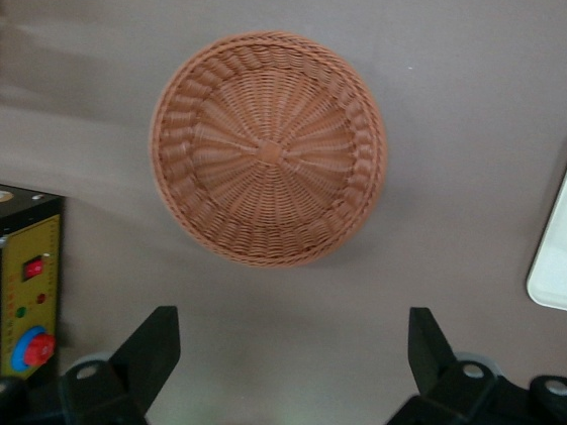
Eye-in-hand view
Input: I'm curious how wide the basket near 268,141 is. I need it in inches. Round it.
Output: 11
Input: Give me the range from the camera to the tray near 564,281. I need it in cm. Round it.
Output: 56
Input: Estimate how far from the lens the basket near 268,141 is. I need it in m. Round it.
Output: 0.52
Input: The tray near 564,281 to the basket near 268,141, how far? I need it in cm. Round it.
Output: 47
